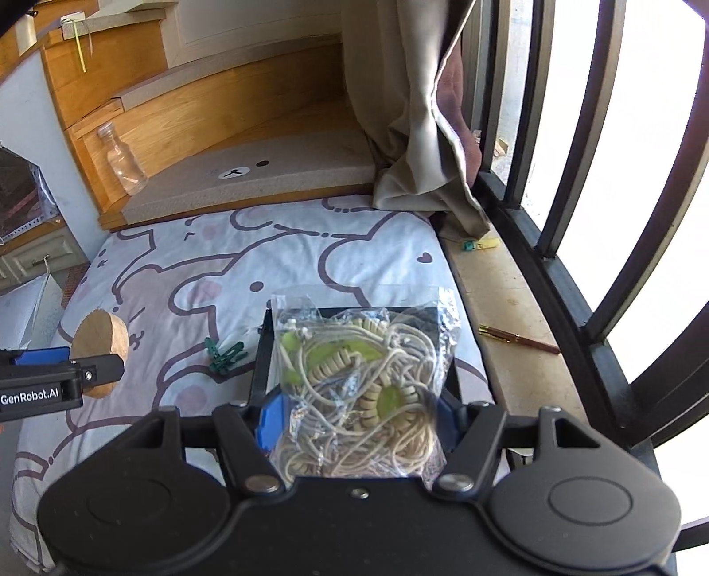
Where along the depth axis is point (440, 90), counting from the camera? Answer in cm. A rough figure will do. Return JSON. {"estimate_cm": 44}
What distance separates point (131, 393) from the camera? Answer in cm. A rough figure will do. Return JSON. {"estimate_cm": 35}
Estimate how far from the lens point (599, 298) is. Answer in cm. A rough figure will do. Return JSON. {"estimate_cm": 34}
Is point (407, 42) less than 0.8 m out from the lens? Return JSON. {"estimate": true}
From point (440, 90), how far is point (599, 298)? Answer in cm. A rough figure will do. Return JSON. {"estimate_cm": 40}
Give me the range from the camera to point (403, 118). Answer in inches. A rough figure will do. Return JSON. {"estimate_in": 22}
